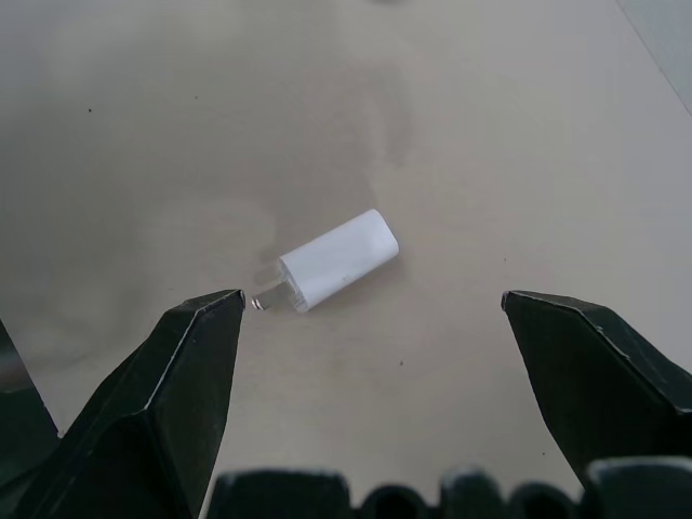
the charger at column 336, row 261 width across: 2 cm
the charger at column 336, row 261 longest dimension: 7 cm
